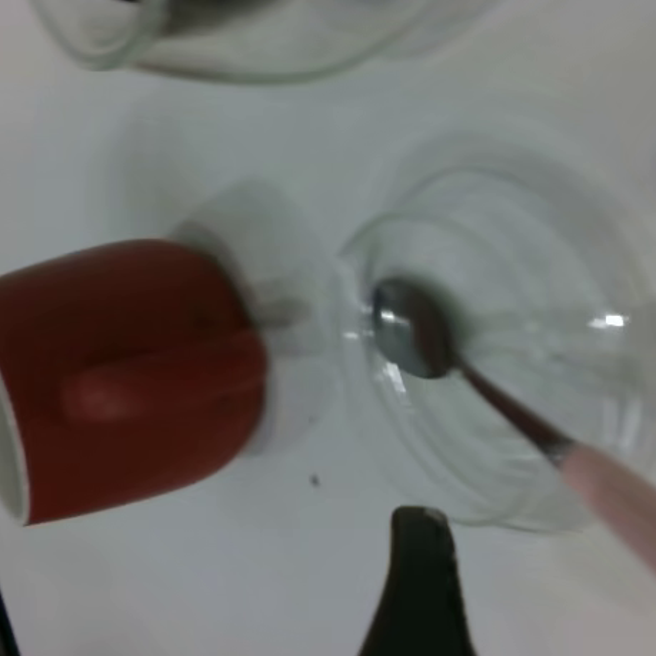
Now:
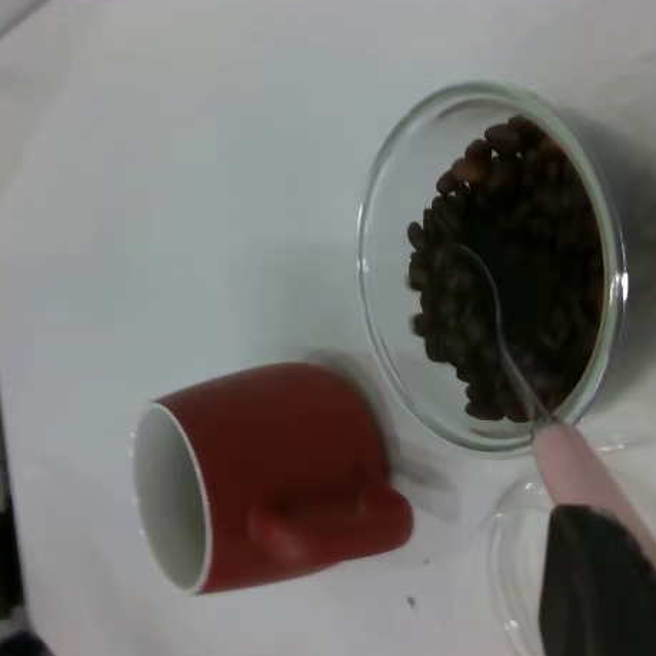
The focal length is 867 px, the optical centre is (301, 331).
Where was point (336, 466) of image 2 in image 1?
[170, 321]
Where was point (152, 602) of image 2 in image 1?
[123, 646]
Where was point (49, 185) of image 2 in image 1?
out of view
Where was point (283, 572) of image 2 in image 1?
[136, 465]
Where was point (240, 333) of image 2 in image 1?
hidden
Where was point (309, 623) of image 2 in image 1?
[243, 578]
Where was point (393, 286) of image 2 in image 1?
out of view
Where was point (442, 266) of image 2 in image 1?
out of view
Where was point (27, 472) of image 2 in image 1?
[6, 564]
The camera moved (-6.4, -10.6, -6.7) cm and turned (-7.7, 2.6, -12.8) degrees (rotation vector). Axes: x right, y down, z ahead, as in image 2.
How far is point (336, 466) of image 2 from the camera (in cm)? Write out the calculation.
In image 1: (170, 321)
Lens distortion: small
Without the rotation = (170, 321) rotated by (7.7, -2.6, 12.8) degrees = (147, 170)
Disparity in y = 170 - 466 = -296 px
Pixels from centre = 170 - 331 = -161 px
Depth = (focal length * move down - pixels from centre * move ahead) / disparity = (867 * (-10.6) - (-161) * (-6.7)) / (-296) = (-9190.2 - 1078.7) / (-296) = -10268.9 / (-296) = 34.7 cm
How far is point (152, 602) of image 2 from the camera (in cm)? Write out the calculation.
In image 1: (123, 646)
Lens distortion: small
Without the rotation = (123, 646) rotated by (7.7, -2.6, 12.8) degrees = (38, 474)
Disparity in y = 474 - 602 = -128 px
Pixels from centre = 474 - 331 = 143 px
Depth = (focal length * move down - pixels from centre * move ahead) / disparity = (867 * (-10.6) - 143 * (-6.7)) / (-128) = (-9190.2 - (-958.1)) / (-128) = -8232.1 / (-128) = 64.3 cm
